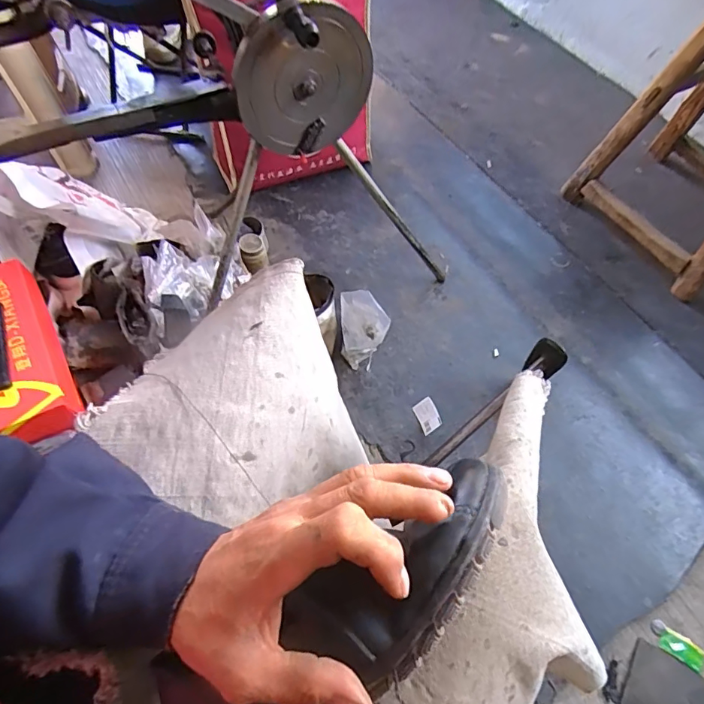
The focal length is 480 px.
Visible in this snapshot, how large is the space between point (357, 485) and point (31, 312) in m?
0.74

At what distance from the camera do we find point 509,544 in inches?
12.42

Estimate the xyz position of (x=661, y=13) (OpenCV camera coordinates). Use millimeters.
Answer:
(705, -769, 1101)

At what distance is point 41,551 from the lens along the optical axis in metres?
0.25

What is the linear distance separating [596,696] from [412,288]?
0.69 meters

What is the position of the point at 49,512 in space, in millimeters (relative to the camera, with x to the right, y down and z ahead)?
(-159, 85, 255)

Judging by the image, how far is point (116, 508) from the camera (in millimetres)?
274

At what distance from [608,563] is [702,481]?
224 millimetres

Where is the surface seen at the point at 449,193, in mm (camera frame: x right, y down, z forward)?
(211, -339, 1041)

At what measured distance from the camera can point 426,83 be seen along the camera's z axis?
1234 millimetres

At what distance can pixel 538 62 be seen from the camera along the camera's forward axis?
125.4cm

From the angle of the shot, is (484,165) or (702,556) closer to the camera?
(702,556)

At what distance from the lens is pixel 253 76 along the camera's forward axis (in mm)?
519

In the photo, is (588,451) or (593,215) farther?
(593,215)

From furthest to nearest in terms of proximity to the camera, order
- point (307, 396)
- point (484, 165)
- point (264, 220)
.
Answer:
point (484, 165) → point (264, 220) → point (307, 396)

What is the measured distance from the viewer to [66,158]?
39.34 inches

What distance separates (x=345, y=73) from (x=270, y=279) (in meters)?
0.30

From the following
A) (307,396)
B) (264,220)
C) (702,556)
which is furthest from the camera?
(264,220)

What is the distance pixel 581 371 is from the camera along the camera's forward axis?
33.39 inches

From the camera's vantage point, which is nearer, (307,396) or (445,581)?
(445,581)

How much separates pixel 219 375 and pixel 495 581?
24.4cm

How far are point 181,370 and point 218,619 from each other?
0.20 meters

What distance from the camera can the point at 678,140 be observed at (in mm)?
1025
